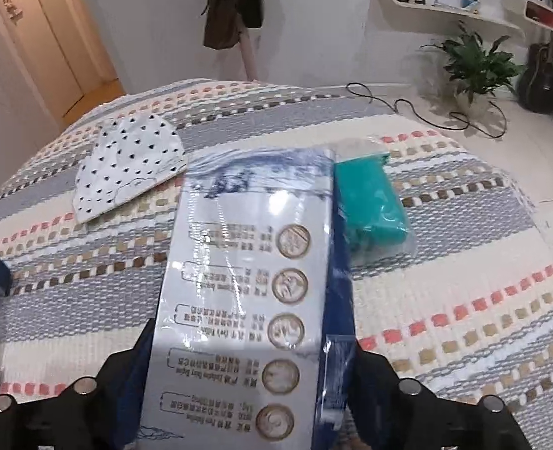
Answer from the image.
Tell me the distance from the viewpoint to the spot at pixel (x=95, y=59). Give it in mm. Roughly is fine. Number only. 2367
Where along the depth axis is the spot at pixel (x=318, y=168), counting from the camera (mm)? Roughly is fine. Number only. 110
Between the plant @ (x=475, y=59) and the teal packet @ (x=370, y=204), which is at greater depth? plant
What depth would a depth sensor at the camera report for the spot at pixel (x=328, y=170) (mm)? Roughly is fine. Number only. 110
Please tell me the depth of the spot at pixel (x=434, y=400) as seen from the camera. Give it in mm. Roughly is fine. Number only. 67
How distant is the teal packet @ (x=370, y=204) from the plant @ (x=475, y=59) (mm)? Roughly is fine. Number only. 1590
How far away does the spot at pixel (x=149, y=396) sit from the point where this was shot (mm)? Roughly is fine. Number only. 76
